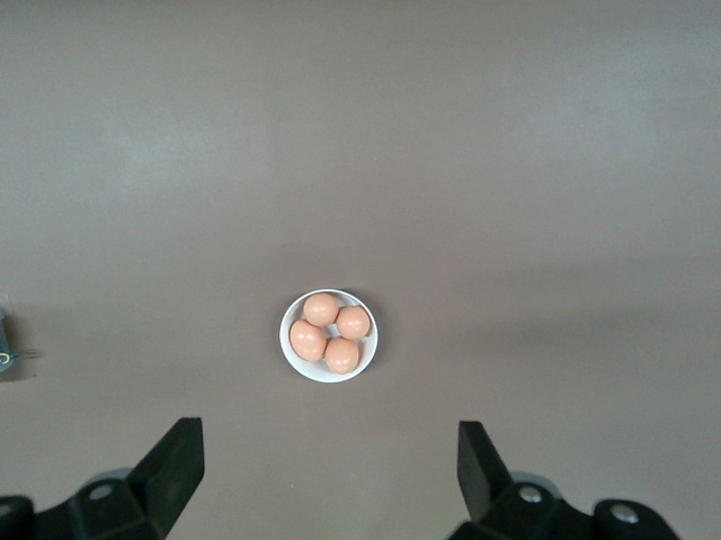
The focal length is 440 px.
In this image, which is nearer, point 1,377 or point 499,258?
point 499,258

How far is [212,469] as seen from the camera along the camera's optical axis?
2.034 feet

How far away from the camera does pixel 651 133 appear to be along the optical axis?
20.69 inches

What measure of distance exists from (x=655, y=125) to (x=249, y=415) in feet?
2.103

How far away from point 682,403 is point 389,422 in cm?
40.3

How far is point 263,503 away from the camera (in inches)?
24.77

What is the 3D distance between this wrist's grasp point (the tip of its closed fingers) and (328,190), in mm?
413

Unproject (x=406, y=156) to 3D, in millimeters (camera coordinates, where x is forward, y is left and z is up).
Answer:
(535, -53, 141)

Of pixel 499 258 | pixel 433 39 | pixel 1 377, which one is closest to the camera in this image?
pixel 433 39

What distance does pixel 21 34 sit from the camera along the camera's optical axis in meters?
0.513

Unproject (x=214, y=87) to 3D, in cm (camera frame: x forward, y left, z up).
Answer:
(52.1, 17.9, 22.2)

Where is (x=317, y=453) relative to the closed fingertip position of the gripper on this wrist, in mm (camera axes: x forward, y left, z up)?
(449, 54, -198)

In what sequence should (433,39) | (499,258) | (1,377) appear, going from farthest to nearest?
(1,377) → (499,258) → (433,39)

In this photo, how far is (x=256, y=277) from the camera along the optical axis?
56.5 cm

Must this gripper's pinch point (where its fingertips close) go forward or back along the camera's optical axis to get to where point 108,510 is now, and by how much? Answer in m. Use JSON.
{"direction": "back", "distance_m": 0.065}

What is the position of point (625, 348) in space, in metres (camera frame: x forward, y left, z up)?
(0.578, -0.351, -0.102)

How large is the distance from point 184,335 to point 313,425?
0.215 metres

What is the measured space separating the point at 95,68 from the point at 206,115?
0.469ft

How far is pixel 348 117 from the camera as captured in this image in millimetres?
526

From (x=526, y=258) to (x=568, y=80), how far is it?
0.715 ft

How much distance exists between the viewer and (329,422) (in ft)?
1.980

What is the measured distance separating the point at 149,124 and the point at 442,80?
35.9 cm

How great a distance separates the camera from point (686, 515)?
0.624 meters

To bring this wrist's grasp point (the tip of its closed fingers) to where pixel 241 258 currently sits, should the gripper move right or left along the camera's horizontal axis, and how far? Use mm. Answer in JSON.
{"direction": "left", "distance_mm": 145}

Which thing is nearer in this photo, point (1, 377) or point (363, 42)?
point (363, 42)

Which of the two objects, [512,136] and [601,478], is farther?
[601,478]

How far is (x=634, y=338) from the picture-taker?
0.575 metres
